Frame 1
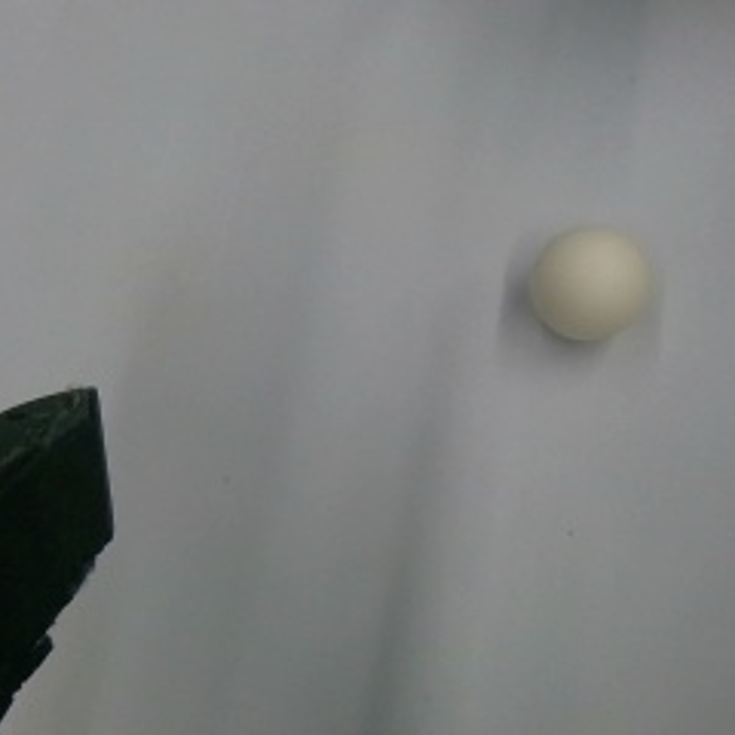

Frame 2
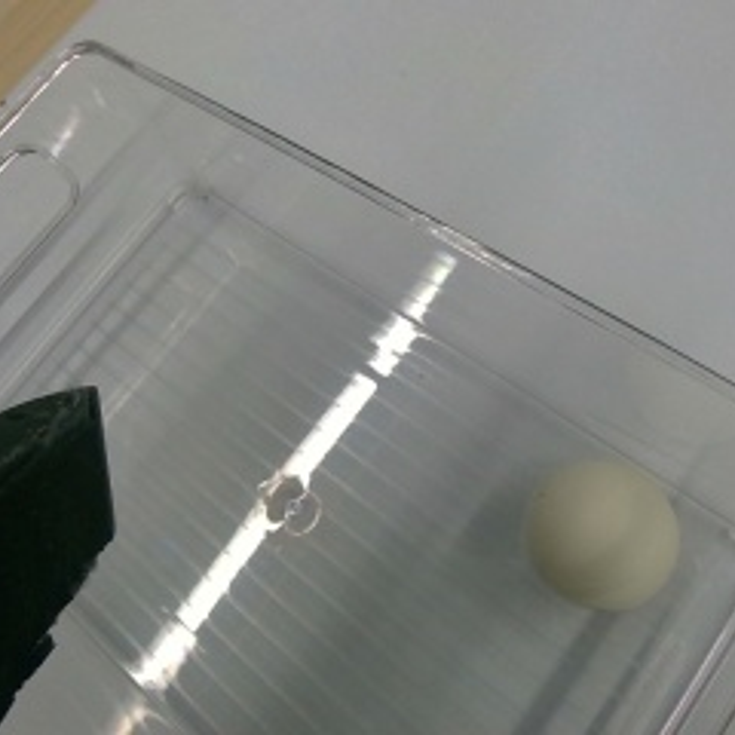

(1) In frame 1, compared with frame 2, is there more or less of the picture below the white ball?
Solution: more
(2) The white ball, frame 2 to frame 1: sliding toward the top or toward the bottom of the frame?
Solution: toward the top
